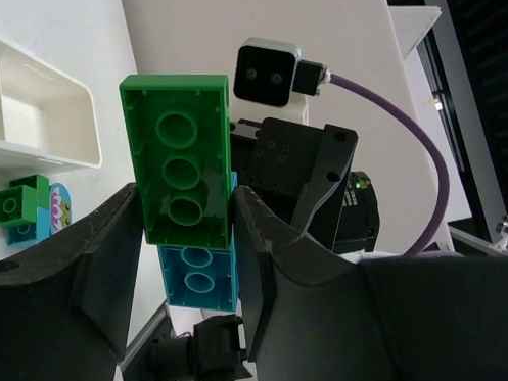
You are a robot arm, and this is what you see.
Query: Taking error as where the robot ended minus where it should be, in image x increasing rightward: if it should be at the small green brick at pixel (15, 203) but ended at the dark green lego at pixel (174, 112), is the error negative or positive?
Result: Positive.
Query: Which direction, left or right from the camera's perspective, does the dark green lego at pixel (174, 112) travel if someone pushes it directly toward the small green brick at pixel (15, 203)?
Result: Left.
